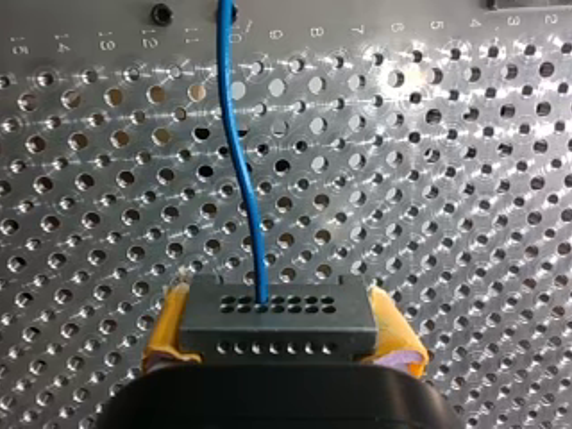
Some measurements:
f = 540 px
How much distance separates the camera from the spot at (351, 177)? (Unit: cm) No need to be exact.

29 centimeters.

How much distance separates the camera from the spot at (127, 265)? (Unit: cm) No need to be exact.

28 centimeters.

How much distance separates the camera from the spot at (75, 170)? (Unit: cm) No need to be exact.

27 centimeters.

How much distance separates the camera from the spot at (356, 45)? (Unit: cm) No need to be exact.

27 centimeters.

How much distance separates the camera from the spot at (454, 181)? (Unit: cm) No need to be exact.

30 centimeters.

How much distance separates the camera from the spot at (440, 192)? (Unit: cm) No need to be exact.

30 centimeters.

